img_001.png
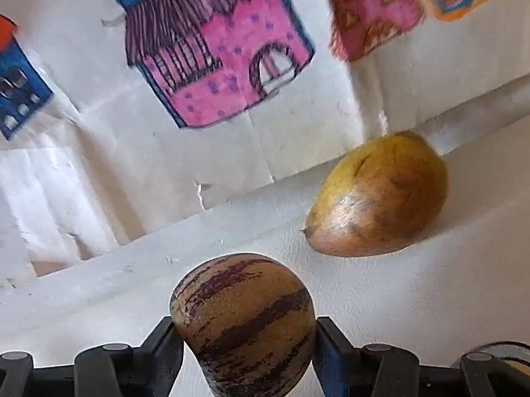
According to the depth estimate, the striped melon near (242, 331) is 11.6 centimetres from the camera.
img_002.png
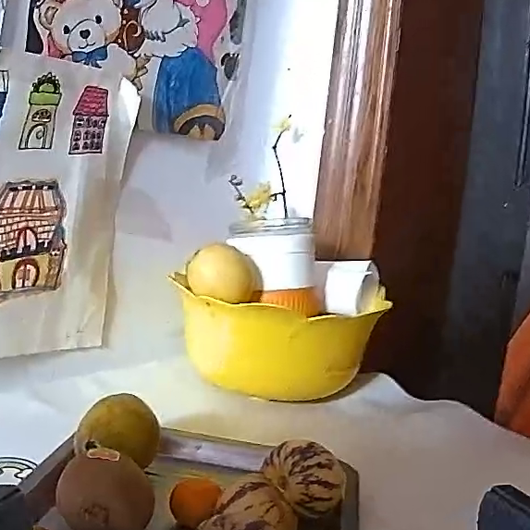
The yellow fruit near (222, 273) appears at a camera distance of 58.2 centimetres.
